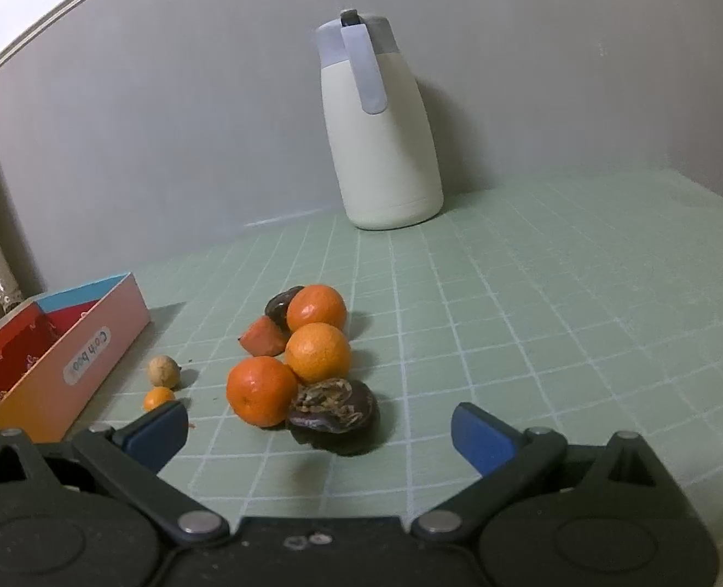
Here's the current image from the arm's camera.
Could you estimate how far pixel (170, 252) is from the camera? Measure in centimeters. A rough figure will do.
around 67 cm
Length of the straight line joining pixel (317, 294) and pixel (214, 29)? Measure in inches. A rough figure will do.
around 20 in
